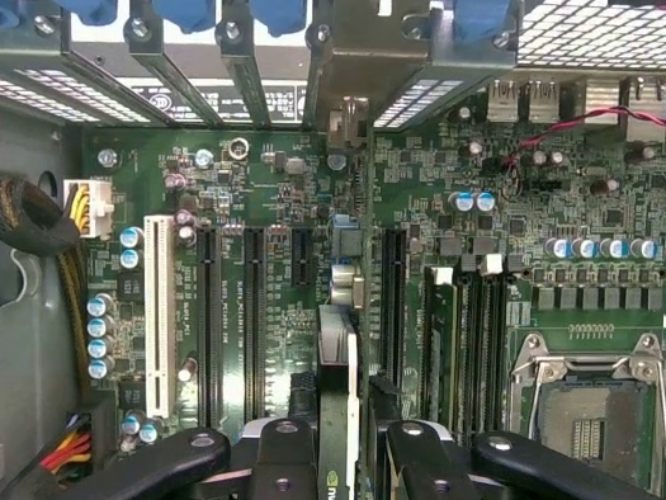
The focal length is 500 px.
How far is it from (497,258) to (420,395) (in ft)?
0.238

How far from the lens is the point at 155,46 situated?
109 millimetres

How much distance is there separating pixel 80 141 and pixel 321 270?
0.393 ft

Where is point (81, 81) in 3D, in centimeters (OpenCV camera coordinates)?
(-7.0, -4.7, 13.4)

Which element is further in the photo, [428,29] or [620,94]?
[620,94]

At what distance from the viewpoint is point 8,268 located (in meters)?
0.170

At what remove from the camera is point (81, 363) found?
0.217 meters

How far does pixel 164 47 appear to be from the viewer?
0.366ft

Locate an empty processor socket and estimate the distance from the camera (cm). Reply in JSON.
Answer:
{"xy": [585, 413], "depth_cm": 24.0}

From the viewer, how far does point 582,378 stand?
238 millimetres

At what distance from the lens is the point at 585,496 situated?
83 mm

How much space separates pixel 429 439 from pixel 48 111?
0.166 metres

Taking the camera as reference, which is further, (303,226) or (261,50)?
(303,226)

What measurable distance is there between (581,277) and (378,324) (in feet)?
0.318

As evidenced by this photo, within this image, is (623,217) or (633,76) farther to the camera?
(623,217)

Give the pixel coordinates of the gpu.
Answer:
(338, 362)

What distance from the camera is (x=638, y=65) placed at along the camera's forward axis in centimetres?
18.5

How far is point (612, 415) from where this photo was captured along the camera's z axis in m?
0.241

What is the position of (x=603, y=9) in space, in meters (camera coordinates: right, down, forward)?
(0.072, -0.064, 0.132)
